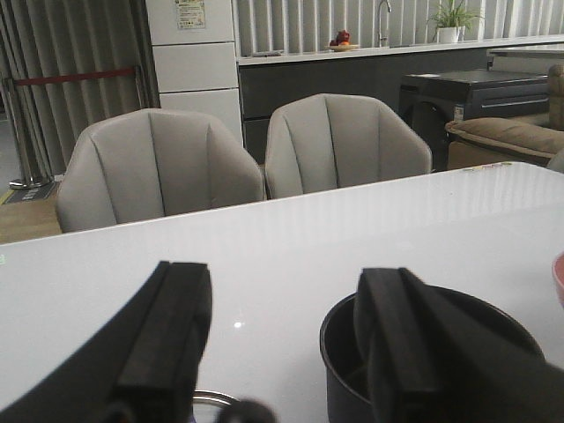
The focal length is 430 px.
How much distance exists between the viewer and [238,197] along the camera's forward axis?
110.3 cm

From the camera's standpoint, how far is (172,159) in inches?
44.23

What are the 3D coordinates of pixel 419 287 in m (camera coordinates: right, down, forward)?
(0.031, 0.022, 0.098)

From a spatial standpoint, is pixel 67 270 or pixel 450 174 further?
pixel 450 174

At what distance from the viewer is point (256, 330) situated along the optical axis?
513mm

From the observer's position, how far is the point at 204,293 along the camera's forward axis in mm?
98

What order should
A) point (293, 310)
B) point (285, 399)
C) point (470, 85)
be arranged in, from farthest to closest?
point (470, 85)
point (293, 310)
point (285, 399)

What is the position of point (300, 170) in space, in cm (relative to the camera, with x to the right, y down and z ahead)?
(4.9, -6.0, 121.1)

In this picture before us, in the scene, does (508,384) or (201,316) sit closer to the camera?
(508,384)

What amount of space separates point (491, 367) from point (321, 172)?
1181mm

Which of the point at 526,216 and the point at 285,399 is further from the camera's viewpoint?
the point at 526,216

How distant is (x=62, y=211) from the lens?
93.5 cm

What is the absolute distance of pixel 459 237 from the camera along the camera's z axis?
713 millimetres

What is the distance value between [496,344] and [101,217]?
1.04m

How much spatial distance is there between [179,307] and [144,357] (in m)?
0.01

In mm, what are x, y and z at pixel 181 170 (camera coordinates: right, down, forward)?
(-262, -56, 1125)

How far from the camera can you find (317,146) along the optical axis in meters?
1.24

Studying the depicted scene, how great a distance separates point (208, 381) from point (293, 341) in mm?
103

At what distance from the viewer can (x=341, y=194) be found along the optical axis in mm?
931

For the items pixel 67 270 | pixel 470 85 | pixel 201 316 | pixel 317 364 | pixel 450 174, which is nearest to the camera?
pixel 201 316

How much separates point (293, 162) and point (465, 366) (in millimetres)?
1119

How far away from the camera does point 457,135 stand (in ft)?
6.19

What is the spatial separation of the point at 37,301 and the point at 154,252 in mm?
181
